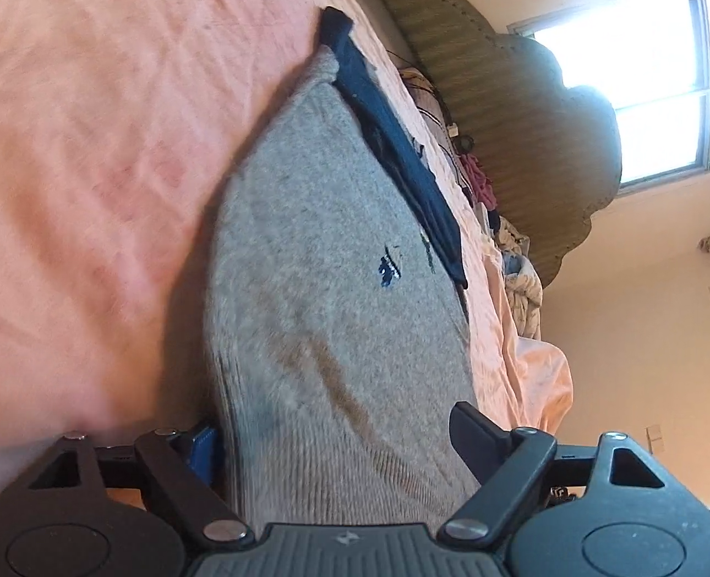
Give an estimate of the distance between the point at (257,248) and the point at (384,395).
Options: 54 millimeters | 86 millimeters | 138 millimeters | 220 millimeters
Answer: 138 millimeters
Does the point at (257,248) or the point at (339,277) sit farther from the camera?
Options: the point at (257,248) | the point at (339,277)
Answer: the point at (339,277)
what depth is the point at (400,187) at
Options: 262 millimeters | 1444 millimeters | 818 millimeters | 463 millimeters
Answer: 463 millimeters
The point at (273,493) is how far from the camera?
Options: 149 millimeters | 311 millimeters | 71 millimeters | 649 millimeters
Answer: 149 millimeters
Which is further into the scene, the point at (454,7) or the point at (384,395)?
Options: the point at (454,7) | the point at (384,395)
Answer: the point at (454,7)
